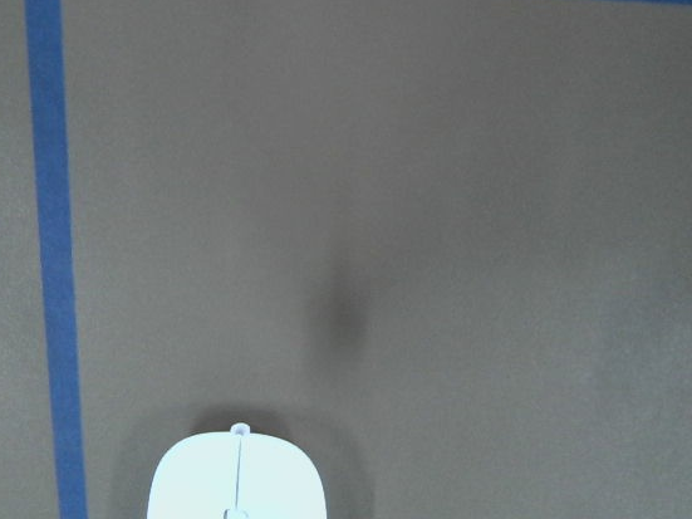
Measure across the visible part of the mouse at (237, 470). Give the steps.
True size: about 5.1 cm
Edge pixels: (156, 470), (317, 470)
Size in the image = 317 - 156 = 161 px
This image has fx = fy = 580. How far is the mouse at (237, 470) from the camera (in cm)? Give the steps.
Distance from the camera = focal length * true size / size in the image = 580 * 5.1 / 161 = 18.4 cm
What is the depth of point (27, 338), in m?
0.190
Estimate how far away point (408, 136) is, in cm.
16.6
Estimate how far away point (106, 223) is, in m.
0.178
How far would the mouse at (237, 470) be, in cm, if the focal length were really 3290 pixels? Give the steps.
Distance from the camera = focal length * true size / size in the image = 3290 * 5.1 / 161 = 104.2 cm
